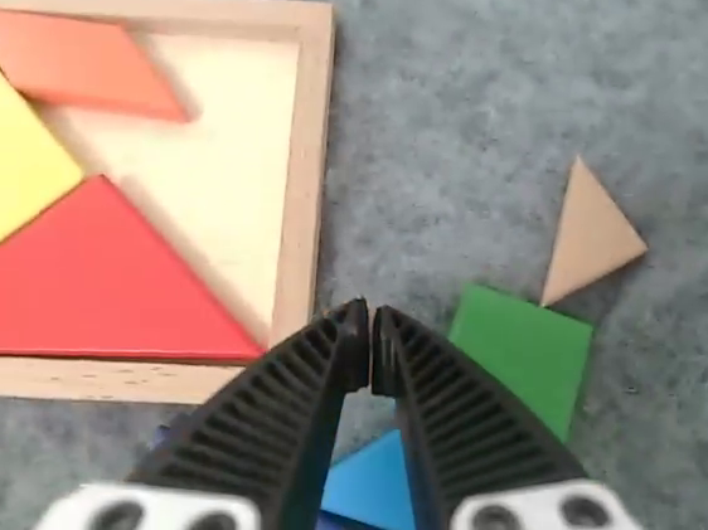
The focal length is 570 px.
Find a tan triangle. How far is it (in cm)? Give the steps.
Location: (590, 234)
Endpoints: (557, 230), (646, 251)
Size in pixels = √((646 - 557)² + (251 - 230)²) = 91 px
Real size ≈ 2.5 cm
Distance = focal length · real size / size in pixels = 570 · 2.5 / 91 = 15.7 cm
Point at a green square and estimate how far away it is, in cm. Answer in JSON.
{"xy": [522, 348], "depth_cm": 14.9}
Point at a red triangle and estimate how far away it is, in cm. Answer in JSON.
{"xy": [114, 285], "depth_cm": 15.0}
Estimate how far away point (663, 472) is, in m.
0.15
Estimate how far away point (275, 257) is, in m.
0.16
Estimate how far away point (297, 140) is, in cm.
16.7
